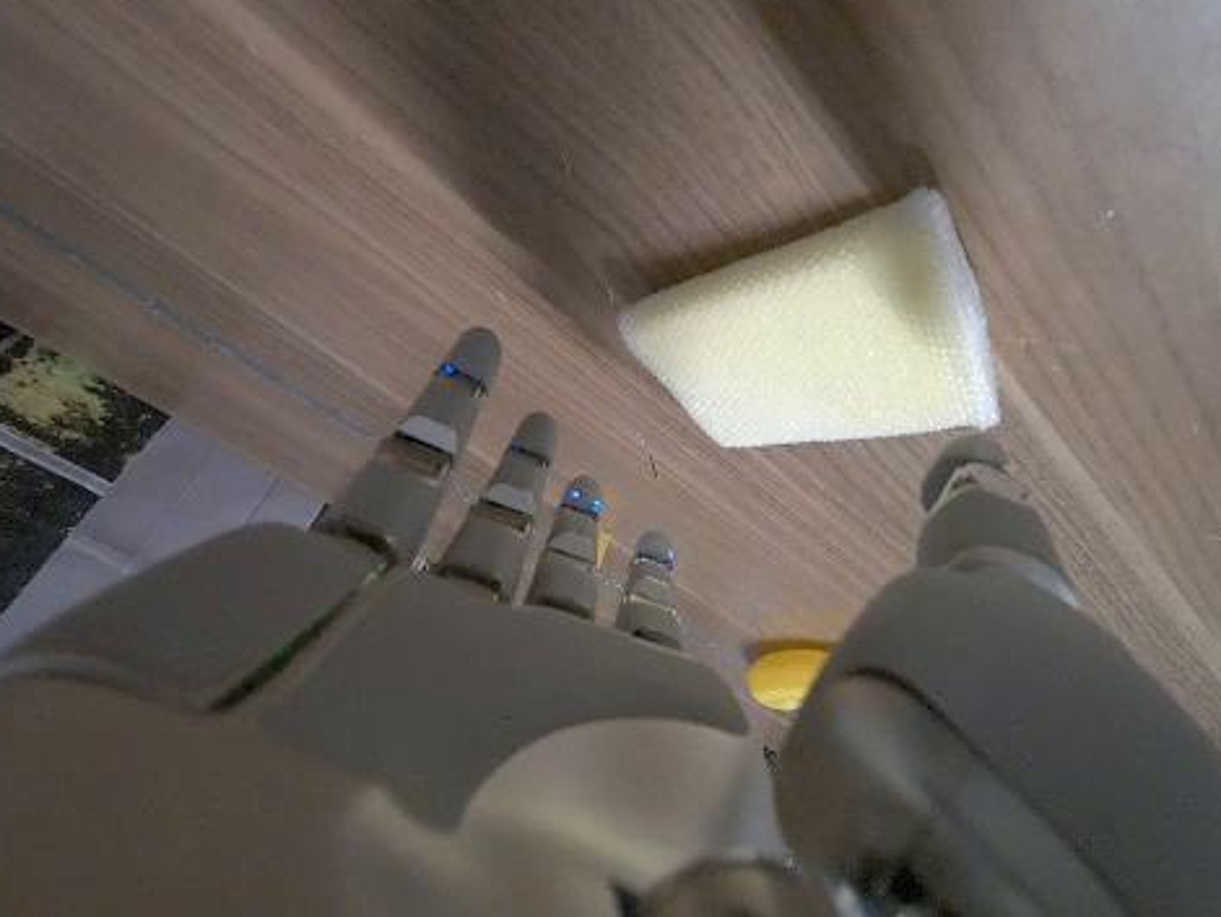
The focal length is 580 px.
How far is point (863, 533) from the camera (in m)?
0.291
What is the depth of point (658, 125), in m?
0.157
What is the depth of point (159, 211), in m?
0.274
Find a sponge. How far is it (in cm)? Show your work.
Location: (811, 346)
Opposite edges: (690, 412), (978, 298)
Size in the image = √((978 - 690)² + (412 - 298)²) = 310 px
Actual size ≈ 10.0 cm
Distance = focal length × actual size / size in the image = 580 × 10.0 / 310 = 18.7 cm
